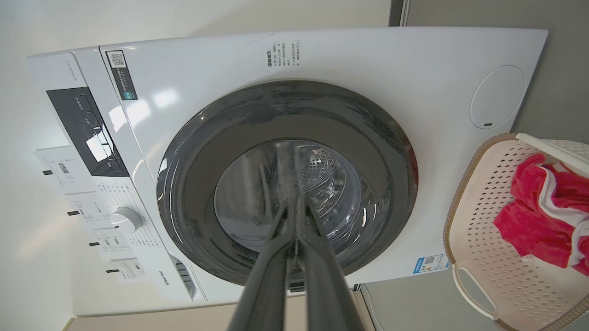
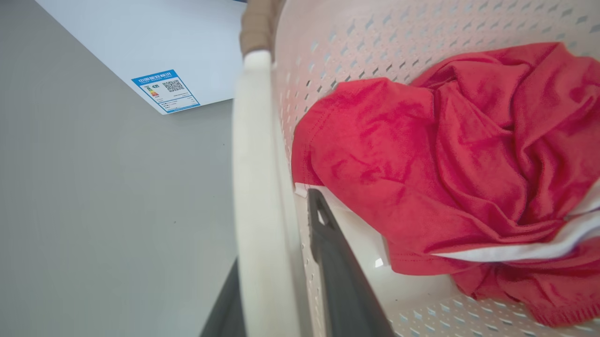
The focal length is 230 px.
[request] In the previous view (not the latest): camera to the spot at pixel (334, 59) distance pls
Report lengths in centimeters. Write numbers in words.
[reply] Twenty-nine centimetres.
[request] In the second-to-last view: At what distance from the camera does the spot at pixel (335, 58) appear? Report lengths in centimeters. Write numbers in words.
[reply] Twenty-nine centimetres.
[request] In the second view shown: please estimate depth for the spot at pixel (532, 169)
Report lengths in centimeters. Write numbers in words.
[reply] Seventeen centimetres.
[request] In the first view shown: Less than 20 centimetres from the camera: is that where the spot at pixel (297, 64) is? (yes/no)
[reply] No.
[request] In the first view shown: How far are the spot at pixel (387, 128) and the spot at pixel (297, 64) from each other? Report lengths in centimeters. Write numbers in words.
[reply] Fifteen centimetres.
